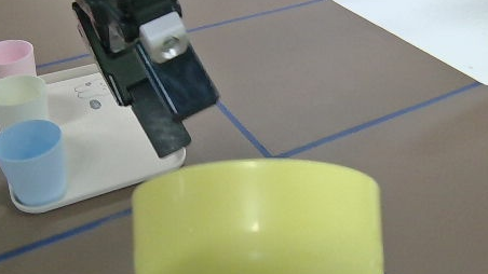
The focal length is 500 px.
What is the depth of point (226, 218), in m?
0.109
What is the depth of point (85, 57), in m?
0.891
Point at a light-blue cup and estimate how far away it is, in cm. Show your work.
Pixel: (27, 150)
Endpoints: (23, 121), (35, 205)
Span in the image = √((35 - 23)² + (205 - 121)²) = 85 px
Physical span ≈ 10.2 cm
Distance = focal length × physical span / span in the image = 500 × 10.2 / 85 = 60.0 cm
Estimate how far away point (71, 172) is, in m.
0.646
